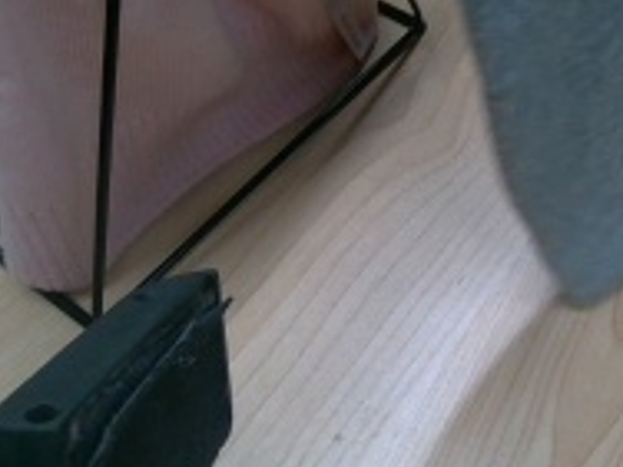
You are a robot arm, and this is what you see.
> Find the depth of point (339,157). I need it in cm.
29.0 centimeters.
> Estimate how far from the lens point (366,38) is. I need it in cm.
31.6 centimeters.
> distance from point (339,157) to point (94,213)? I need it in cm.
9.6 centimeters.
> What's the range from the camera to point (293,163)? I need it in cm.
29.0 centimeters.
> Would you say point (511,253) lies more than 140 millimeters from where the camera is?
Yes.
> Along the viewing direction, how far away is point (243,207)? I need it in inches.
11.0 inches.
